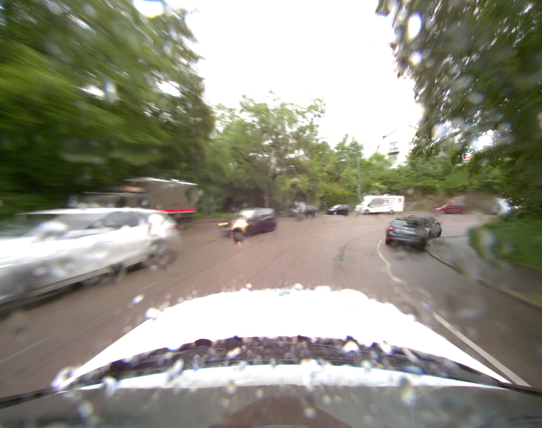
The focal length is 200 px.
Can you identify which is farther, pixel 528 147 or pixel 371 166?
pixel 371 166

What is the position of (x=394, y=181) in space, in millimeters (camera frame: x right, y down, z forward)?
(22353, -5693, 37754)

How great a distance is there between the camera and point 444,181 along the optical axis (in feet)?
118

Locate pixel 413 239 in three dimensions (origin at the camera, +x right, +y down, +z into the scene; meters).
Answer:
(6.33, 1.19, 9.24)

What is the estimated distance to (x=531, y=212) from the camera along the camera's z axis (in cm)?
1158

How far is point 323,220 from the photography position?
71.2ft

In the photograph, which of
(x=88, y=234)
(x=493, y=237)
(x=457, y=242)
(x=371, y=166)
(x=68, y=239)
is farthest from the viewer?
(x=371, y=166)

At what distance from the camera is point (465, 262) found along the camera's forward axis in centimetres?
644

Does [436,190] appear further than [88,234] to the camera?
Yes

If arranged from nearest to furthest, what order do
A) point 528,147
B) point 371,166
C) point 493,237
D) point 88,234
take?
point 88,234 → point 528,147 → point 493,237 → point 371,166

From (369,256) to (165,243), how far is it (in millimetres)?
6738

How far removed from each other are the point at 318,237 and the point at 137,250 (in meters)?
8.65

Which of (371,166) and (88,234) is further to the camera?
(371,166)

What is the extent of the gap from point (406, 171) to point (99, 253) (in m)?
45.8

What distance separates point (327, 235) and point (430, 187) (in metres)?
35.2

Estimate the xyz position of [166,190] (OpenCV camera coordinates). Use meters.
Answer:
(-6.26, -1.25, 11.71)

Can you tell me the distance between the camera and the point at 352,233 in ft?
45.5

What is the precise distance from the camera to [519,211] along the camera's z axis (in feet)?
34.8

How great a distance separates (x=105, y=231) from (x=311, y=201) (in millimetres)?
28731

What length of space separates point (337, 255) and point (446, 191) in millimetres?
40871

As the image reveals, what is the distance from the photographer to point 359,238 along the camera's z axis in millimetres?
11530

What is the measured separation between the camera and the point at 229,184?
28.5 meters

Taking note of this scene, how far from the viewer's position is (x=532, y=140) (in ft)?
20.2
